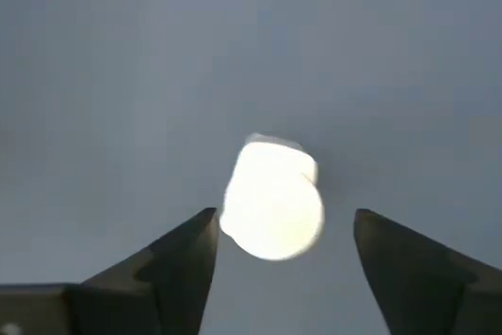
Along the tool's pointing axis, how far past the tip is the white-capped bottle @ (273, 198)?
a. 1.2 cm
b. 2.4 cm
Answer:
a.
